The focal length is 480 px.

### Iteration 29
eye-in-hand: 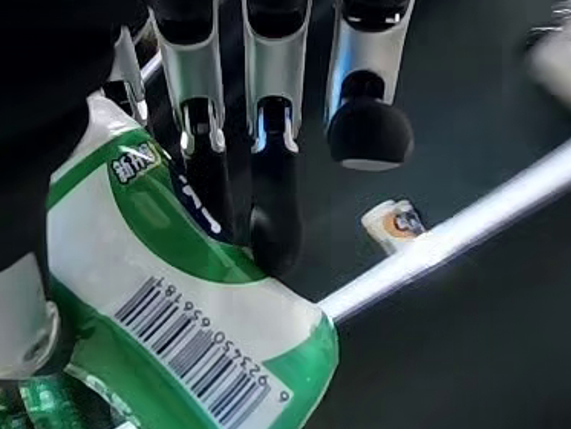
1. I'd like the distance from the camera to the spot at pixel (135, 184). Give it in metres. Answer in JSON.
{"answer_m": 0.116}

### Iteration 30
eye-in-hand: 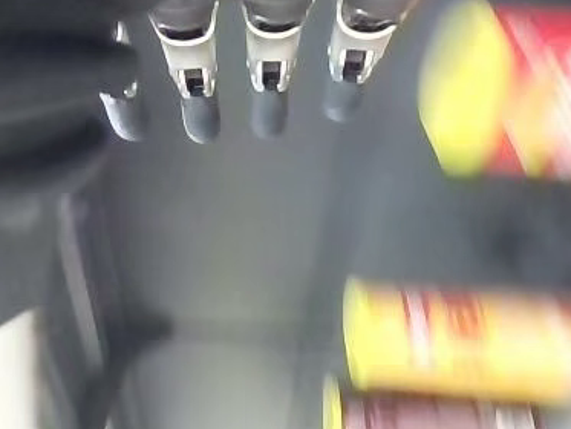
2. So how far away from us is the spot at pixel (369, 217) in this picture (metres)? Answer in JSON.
{"answer_m": 0.569}
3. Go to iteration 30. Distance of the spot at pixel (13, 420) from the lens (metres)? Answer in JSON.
{"answer_m": 0.071}
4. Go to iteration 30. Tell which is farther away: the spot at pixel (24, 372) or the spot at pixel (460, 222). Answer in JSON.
{"answer": "spot at pixel (460, 222)"}
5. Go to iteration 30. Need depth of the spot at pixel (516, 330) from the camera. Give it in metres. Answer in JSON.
{"answer_m": 0.398}
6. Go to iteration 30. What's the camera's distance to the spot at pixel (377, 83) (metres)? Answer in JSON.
{"answer_m": 0.468}
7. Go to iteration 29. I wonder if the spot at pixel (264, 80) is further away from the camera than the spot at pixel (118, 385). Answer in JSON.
{"answer": true}
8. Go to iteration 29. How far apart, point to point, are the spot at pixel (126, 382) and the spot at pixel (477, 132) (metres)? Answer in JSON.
{"answer_m": 0.637}
